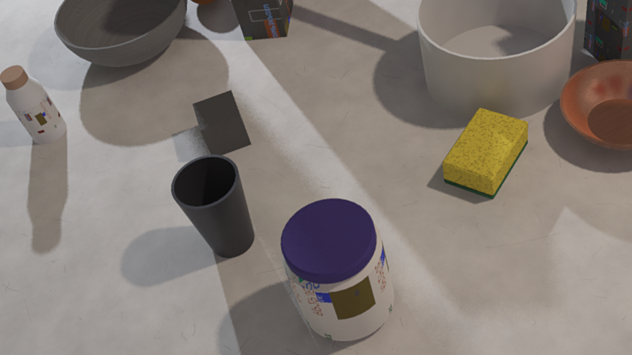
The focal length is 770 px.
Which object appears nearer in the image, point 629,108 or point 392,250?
point 392,250

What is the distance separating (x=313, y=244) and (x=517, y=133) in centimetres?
27.0

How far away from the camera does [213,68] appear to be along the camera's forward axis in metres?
1.010

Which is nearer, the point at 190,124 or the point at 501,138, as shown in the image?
the point at 501,138

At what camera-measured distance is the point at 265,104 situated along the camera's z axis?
37.22 inches

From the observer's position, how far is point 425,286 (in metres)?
0.735

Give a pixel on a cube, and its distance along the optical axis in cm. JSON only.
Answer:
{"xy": [221, 124], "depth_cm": 86.9}

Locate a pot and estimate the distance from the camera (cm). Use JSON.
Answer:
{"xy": [496, 37], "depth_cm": 93.4}

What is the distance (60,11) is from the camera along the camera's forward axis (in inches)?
41.27

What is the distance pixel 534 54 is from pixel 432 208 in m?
0.187

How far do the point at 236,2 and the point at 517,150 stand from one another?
413mm

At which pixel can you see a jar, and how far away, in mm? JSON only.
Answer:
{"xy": [338, 268], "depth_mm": 633}

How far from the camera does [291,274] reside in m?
0.660

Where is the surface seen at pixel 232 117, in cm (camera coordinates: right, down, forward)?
(-9.4, -6.8, 87.0)

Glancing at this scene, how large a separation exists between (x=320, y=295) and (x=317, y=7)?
20.46 inches

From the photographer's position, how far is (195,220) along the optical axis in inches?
29.37

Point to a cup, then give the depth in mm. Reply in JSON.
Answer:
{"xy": [220, 216], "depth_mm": 740}

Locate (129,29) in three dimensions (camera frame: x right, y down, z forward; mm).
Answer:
(-267, -211, 1098)

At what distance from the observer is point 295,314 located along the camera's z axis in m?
0.744

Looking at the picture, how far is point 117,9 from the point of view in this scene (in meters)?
1.106
